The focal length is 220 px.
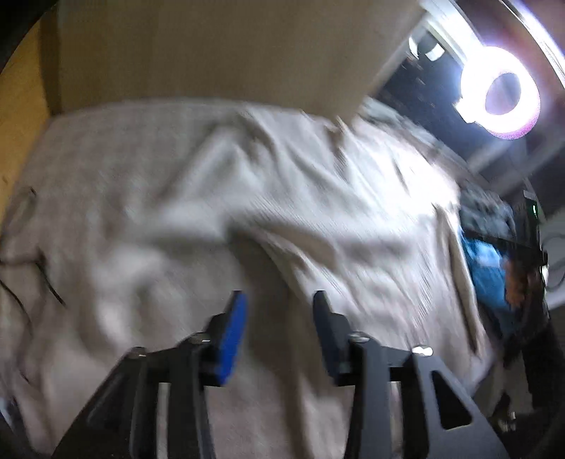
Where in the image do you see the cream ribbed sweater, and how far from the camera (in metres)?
(212,194), 0.208 metres

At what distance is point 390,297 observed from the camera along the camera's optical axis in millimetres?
232

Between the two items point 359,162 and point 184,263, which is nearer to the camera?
point 184,263

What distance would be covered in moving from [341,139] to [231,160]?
0.678 ft

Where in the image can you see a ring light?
[501,92]

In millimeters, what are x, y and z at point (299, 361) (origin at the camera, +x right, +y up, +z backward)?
(18, -111, -172)

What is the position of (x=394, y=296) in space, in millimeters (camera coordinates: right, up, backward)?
(141, -73, -234)

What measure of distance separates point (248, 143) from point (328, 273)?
18.5 cm

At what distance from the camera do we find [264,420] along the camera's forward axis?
0.453ft

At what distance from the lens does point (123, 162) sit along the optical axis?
0.604ft

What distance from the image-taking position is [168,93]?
10.19 inches

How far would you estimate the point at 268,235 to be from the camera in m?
0.204

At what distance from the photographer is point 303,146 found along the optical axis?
0.958 ft

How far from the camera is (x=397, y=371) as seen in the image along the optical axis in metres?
0.064

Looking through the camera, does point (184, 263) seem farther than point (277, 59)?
No

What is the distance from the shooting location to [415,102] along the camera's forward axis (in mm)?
546

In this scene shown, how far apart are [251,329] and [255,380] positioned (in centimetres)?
4.6

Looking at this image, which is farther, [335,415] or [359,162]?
[359,162]

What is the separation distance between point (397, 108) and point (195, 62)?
652 mm
